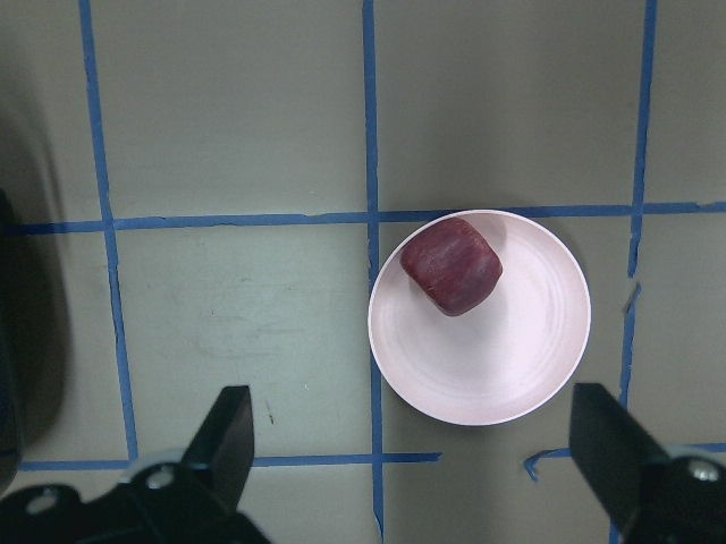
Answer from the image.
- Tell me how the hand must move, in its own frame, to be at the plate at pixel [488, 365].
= right: 3.6 inches, then down: 4.7 inches, then forward: 12.8 inches
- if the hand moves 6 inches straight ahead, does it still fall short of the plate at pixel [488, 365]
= yes
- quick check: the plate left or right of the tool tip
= right
